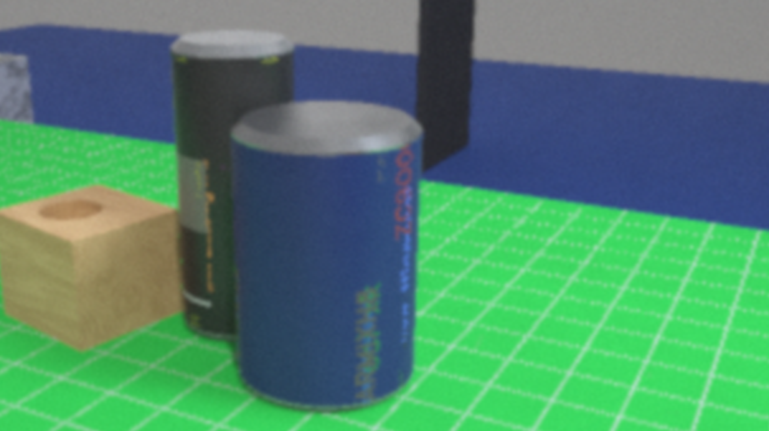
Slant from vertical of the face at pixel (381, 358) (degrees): 0 deg
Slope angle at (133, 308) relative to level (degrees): 90 deg
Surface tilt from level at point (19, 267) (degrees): 90 deg
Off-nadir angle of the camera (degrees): 72 deg
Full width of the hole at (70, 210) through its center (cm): 3cm
